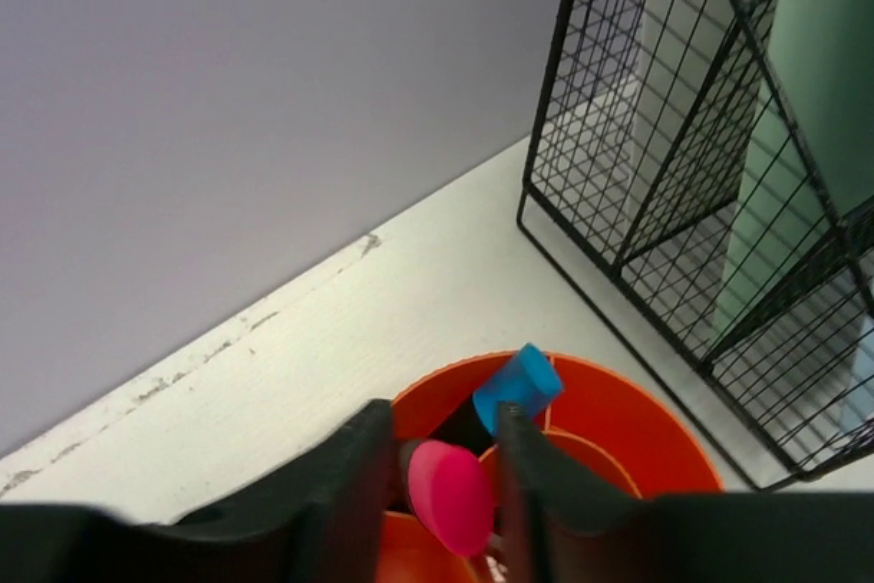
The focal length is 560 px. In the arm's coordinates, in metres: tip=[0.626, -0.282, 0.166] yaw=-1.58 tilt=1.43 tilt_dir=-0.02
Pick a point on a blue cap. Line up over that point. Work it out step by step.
Blue cap: pixel (527, 381)
Going straight down, the gripper lands at: (439, 436)
Gap right in the image ≈ 0.031 m
Gap up in the image ≈ 0.033 m
Image right, in the arm's axes = (cos(yaw), sin(yaw)) = (cos(-1.58), sin(-1.58)) = (-0.009, -1.000)
Image up, in the arm's axes = (-sin(yaw), cos(yaw)) = (1.000, -0.009)
Move = gap right * image right + gap up * image up = 0.031 * (-0.009, -1.000) + 0.033 * (1.000, -0.009) = (0.033, -0.031) m
Target = tip + move = (0.626, -0.282) + (0.033, -0.031) = (0.659, -0.313) m
Length of the move = sqrt(0.033^2 + (-0.031)^2) = 0.045 m
Lined up already (within 0.02 m)? 0.045 >= 0.02, so no
